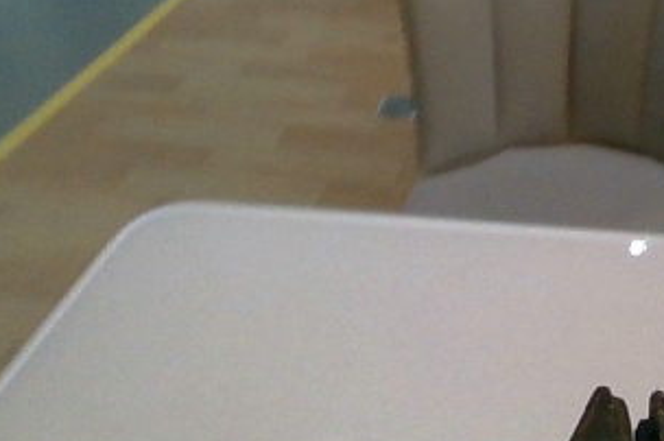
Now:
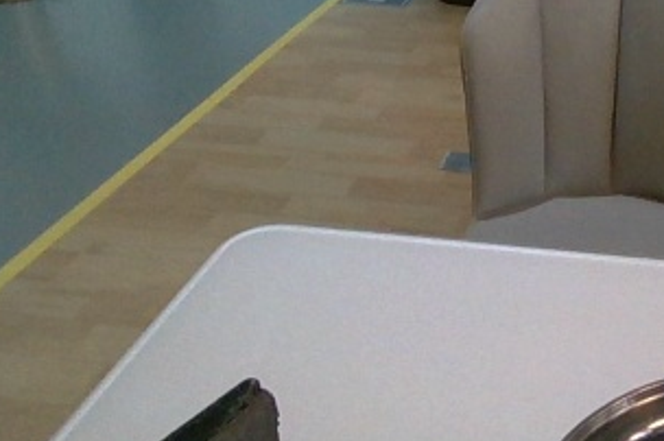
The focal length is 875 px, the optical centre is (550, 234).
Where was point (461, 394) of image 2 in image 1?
[427, 413]
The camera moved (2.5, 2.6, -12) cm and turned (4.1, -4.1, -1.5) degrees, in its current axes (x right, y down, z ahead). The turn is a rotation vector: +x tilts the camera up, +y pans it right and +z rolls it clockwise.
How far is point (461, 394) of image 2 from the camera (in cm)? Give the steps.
Same point in image 1: (427, 413)
Lens distortion: small
Corrected for the turn = (427, 413) rotated by (-4.1, 4.1, 1.5) degrees = (483, 475)
Disparity in y = 475 - 394 = 81 px
Pixels from centre = 475 - 234 = 241 px
Depth = (focal length · move down - pixels from centre · move ahead) / disparity = (875 · 2.6 - 241 · (-12)) / 81 = (2275 - (-2892)) / 81 = 5167 / 81 = 63.8 cm
